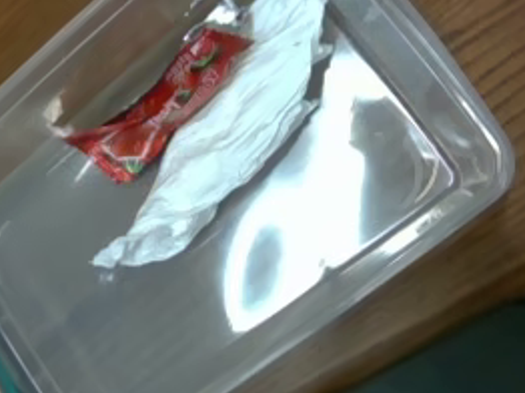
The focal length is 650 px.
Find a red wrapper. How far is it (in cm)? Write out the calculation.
Position in the image: (149, 113)
Endpoints: (96, 161), (245, 39)
Size in pixels = sqrt((245 - 96)^2 + (161 - 39)^2) = 193 px
True size: about 11.4 cm
Distance = focal length * true size / size in pixels = 650 * 11.4 / 193 = 38.4 cm
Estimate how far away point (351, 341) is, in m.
0.381
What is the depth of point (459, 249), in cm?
36.5
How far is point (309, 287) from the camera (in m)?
0.386
